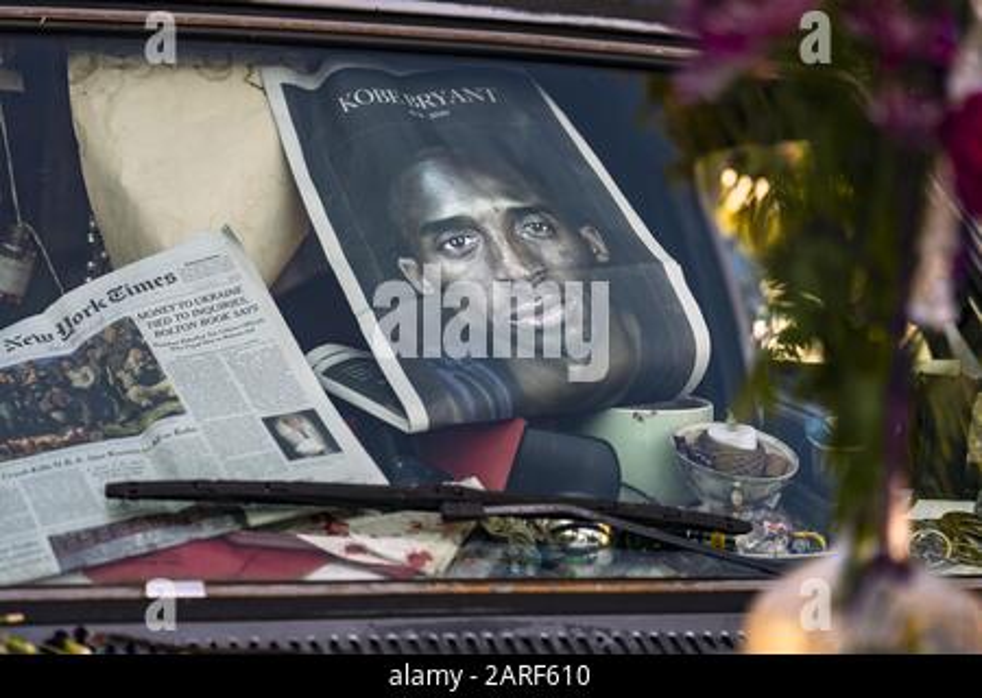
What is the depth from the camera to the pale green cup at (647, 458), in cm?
306.4
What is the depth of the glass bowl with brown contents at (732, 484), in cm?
305.7
